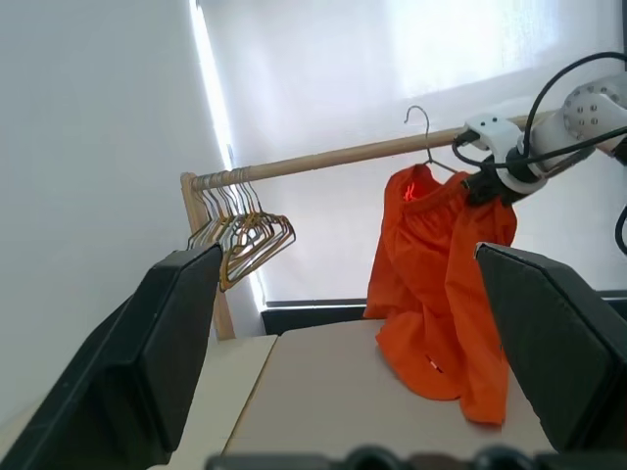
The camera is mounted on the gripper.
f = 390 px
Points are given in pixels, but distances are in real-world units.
The distance of pixel column 515, row 361 from pixel column 114, row 383 is about 8 cm.
In terms of distance to the camera, between pixel column 258, row 388 and pixel column 114, row 383 the larger belongs to pixel column 258, row 388.
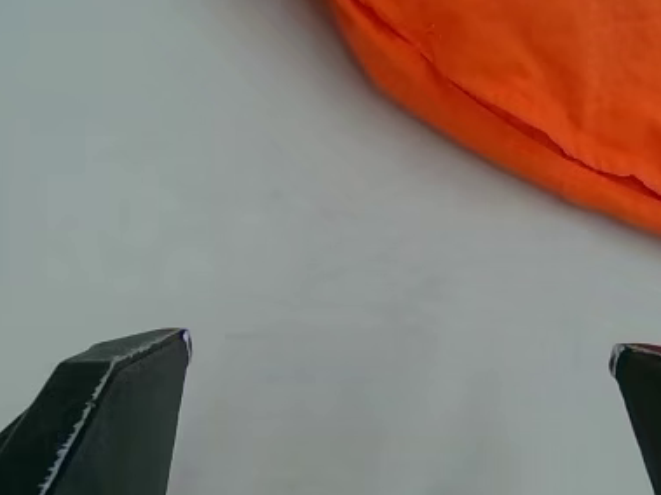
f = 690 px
The distance of pixel column 440, row 316 from pixel column 579, row 190 is about 6 cm.
In terms of distance to the camera, between pixel column 365, row 302 and pixel column 607, row 203 the larger belongs to pixel column 607, row 203.
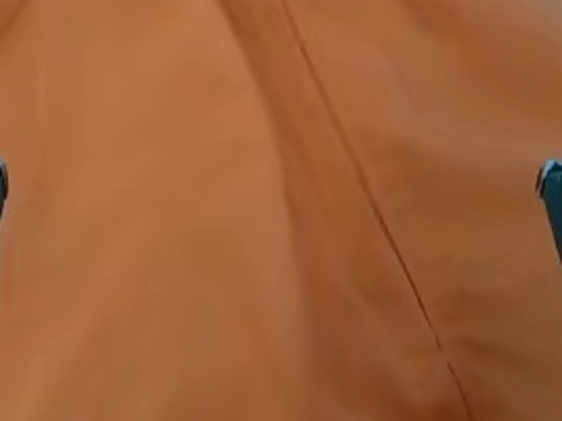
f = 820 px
The distance of pixel column 83, row 56 from pixel column 542, row 122 is about 10 cm.
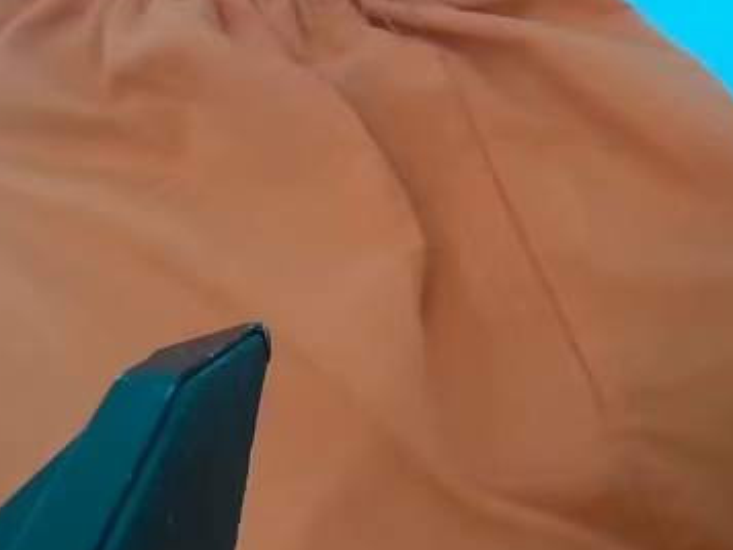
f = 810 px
The distance of pixel column 557, row 222 from pixel column 419, row 40 is about 7 cm.
